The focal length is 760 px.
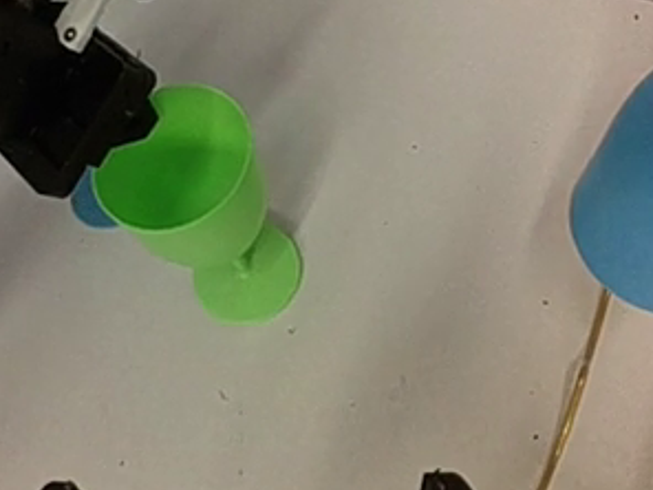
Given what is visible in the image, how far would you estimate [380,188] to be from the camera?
0.54m

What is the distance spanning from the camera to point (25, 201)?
58.7cm

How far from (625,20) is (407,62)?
0.621 ft

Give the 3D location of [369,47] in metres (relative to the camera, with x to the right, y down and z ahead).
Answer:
(0.036, -0.161, 0.607)

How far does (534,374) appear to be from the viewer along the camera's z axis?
458 mm

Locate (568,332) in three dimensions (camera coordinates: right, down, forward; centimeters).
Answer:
(15.3, 5.8, 46.7)

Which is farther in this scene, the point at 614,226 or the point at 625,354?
the point at 625,354

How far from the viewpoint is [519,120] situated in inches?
21.62

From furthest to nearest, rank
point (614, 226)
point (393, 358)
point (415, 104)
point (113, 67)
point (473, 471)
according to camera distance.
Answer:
1. point (415, 104)
2. point (393, 358)
3. point (473, 471)
4. point (113, 67)
5. point (614, 226)

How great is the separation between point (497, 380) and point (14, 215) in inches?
15.46

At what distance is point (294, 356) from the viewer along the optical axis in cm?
48.9

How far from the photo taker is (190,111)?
414 mm

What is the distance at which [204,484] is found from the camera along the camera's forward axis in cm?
45.6

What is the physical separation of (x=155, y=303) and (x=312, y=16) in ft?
0.94

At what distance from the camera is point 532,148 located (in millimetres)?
535

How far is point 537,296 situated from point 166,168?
248 millimetres

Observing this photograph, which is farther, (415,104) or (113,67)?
(415,104)

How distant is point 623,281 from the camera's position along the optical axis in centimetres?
27.3

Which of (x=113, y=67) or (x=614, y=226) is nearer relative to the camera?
(x=614, y=226)

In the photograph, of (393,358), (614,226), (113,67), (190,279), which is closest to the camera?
(614,226)

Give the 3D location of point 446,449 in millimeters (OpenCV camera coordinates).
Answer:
(73, 124, 445)

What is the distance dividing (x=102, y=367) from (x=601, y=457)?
32.9cm
